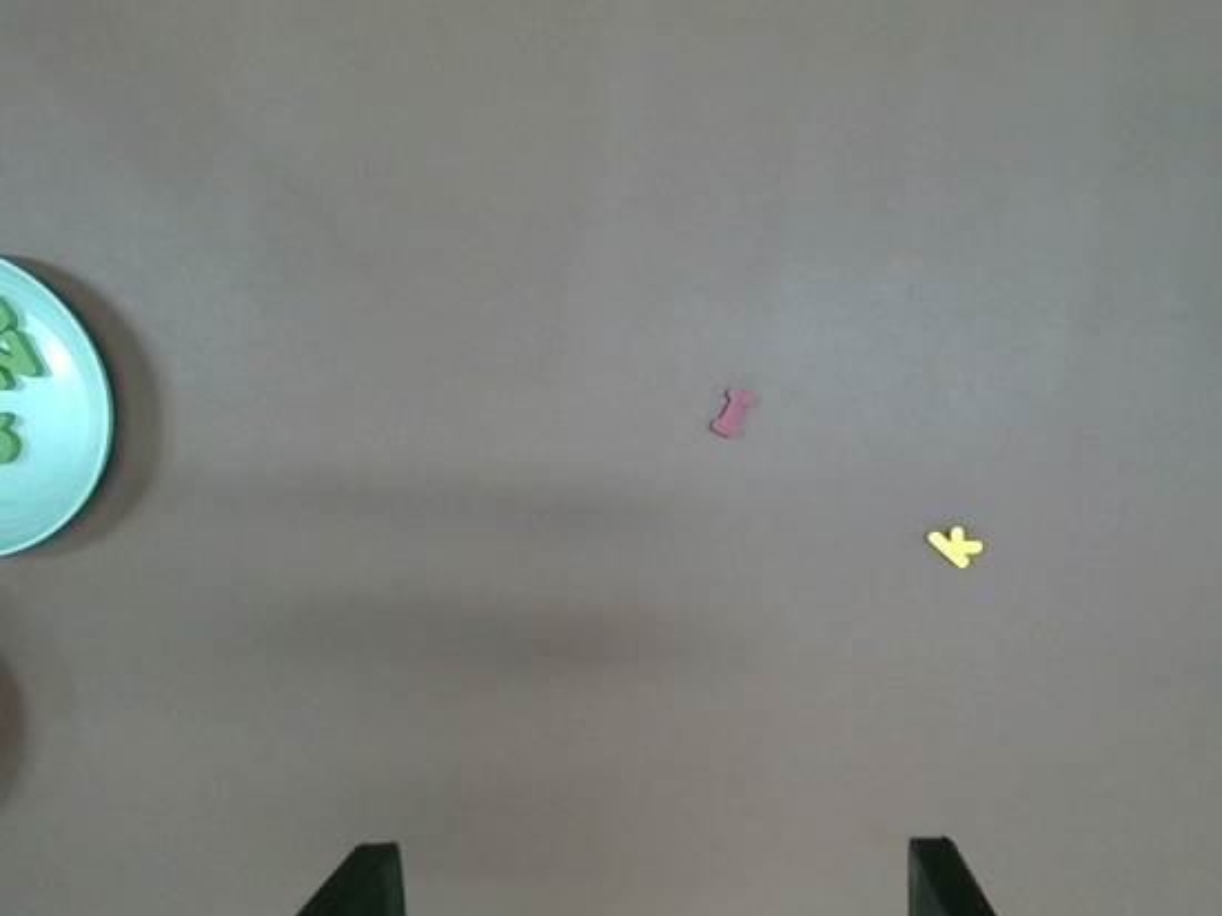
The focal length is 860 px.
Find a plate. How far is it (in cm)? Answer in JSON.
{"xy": [56, 400], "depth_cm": 55.6}
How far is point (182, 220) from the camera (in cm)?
54.7
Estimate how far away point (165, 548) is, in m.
0.578
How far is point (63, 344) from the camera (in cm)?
55.0
